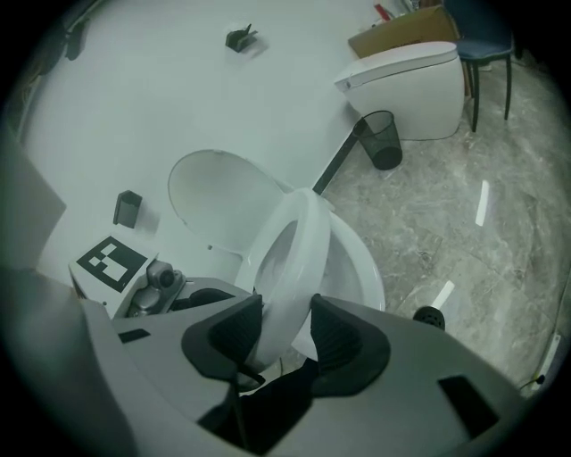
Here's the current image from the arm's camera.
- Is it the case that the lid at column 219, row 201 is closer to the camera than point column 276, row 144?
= yes
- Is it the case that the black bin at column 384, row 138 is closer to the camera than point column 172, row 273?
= no
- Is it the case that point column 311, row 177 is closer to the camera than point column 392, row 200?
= no
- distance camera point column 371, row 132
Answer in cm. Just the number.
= 64
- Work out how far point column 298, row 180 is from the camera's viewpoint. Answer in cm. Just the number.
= 86
